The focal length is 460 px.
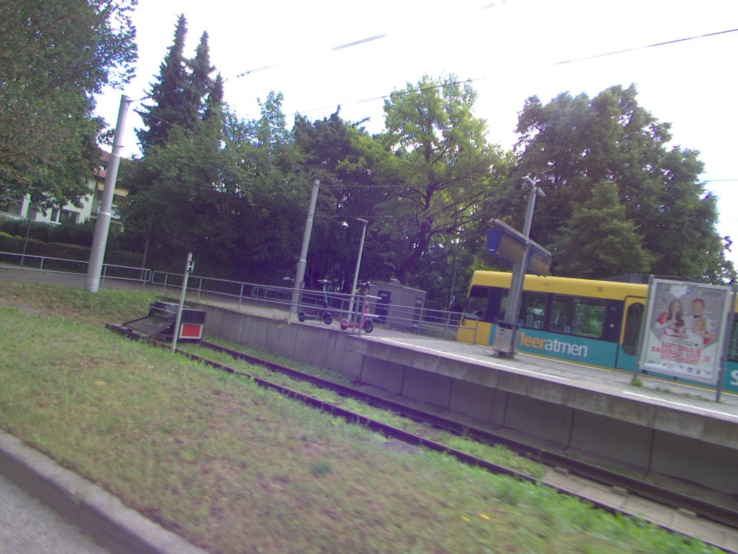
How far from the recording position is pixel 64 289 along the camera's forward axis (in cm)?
1531

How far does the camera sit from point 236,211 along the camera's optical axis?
85.5 feet

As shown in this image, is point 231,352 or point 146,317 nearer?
point 231,352

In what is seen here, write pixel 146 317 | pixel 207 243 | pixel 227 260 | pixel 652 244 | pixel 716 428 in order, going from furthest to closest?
pixel 227 260 → pixel 207 243 → pixel 652 244 → pixel 146 317 → pixel 716 428

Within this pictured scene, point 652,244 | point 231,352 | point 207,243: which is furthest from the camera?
point 207,243

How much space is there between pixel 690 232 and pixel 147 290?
79.3 feet

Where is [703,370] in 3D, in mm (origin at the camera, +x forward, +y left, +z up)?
(8875, -6583, -1777)

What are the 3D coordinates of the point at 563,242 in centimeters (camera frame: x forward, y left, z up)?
(1935, -829, 140)

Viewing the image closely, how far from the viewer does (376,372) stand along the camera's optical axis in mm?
10602

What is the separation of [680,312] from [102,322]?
48.9 feet

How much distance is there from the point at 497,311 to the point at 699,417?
9008mm

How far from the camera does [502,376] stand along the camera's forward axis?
8048mm

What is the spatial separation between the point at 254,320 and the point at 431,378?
6.22m

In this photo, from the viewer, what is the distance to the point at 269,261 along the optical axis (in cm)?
2808

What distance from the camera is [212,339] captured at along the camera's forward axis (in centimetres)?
1413

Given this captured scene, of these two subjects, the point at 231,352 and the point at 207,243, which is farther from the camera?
the point at 207,243

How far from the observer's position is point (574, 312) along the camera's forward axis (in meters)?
16.1

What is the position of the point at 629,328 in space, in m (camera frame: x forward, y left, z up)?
(14.82, -8.54, -1.61)

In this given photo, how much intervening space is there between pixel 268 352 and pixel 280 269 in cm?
1911

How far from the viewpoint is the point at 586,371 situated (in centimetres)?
1124

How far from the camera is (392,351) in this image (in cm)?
957

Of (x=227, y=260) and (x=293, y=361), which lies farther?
(x=227, y=260)

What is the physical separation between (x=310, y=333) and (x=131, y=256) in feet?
56.0
